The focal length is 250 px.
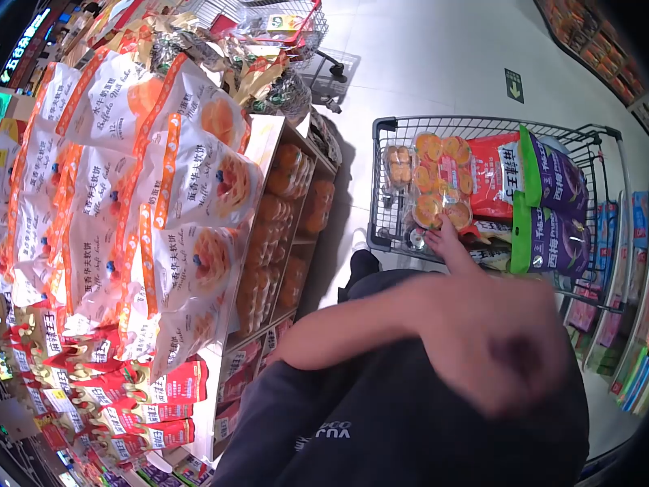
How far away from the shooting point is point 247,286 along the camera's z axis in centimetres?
84.1

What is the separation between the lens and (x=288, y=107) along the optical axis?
2.462 ft

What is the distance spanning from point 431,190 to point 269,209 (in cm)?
51.1

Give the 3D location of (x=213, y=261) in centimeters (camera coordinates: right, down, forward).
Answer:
(-27.9, 4.4, 58.7)

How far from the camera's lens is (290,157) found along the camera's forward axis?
2.553ft

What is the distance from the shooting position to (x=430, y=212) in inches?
24.18

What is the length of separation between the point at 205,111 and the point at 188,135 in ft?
0.44

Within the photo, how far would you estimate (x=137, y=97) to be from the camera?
1.215ft

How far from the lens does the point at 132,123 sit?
0.38 m

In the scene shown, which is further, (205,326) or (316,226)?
(316,226)

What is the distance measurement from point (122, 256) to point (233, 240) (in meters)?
0.32

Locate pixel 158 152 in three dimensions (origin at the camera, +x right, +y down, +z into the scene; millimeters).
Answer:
(-367, -208, 440)

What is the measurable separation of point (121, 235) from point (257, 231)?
452 mm

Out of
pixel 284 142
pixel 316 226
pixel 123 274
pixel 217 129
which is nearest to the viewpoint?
pixel 123 274

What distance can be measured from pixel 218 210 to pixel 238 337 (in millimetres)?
527

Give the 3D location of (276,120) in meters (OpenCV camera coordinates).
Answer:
(-0.135, -0.362, 0.662)

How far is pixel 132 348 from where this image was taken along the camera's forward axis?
1.620 feet

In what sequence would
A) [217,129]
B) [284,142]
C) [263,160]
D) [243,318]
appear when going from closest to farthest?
[217,129] → [263,160] → [284,142] → [243,318]

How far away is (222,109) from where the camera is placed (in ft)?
1.84

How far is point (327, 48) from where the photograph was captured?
1.37 metres

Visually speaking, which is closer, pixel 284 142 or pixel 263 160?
pixel 263 160

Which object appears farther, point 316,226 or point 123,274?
point 316,226

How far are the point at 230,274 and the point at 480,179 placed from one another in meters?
0.76
